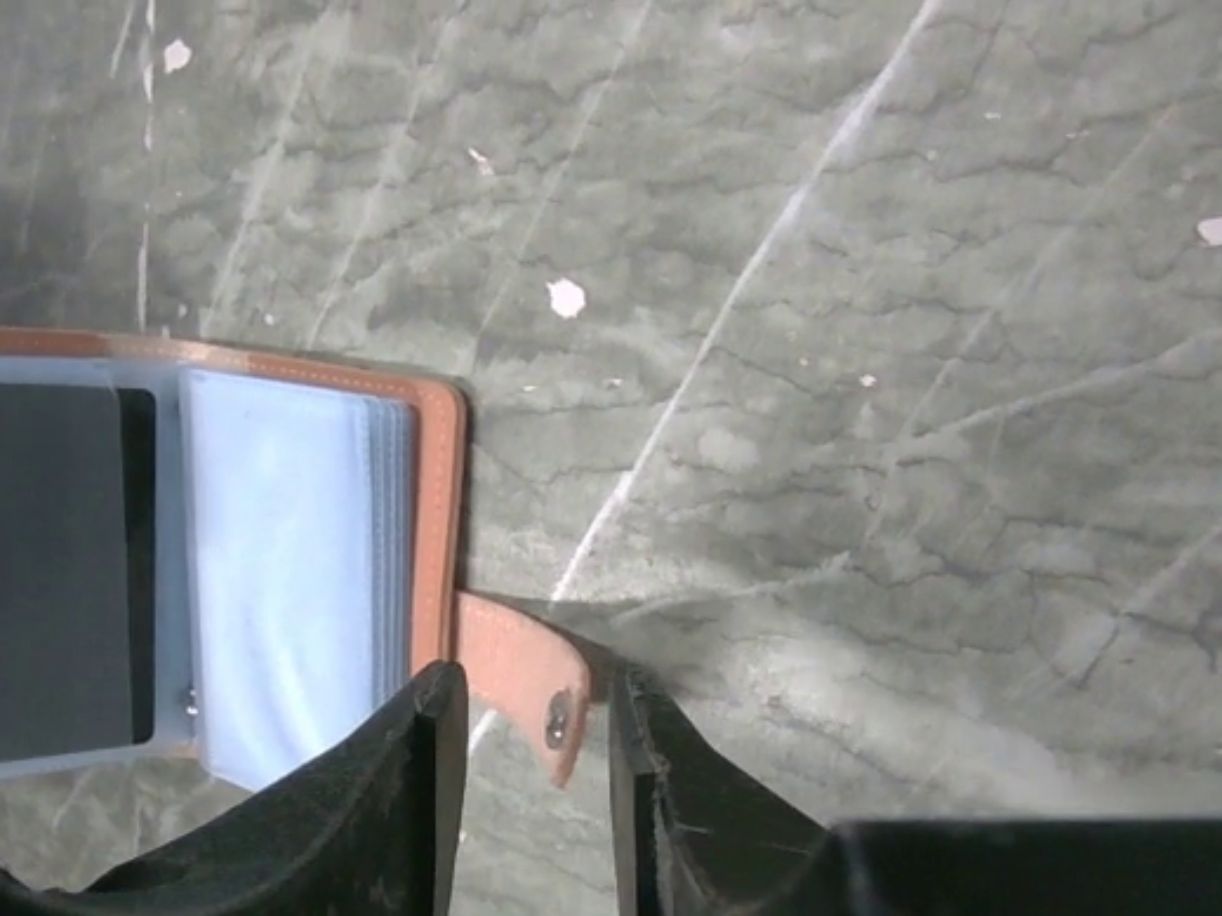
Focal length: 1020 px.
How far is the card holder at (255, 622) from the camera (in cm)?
24.8
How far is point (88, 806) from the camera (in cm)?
30.2
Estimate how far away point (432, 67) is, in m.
0.185
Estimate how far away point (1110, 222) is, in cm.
13.4
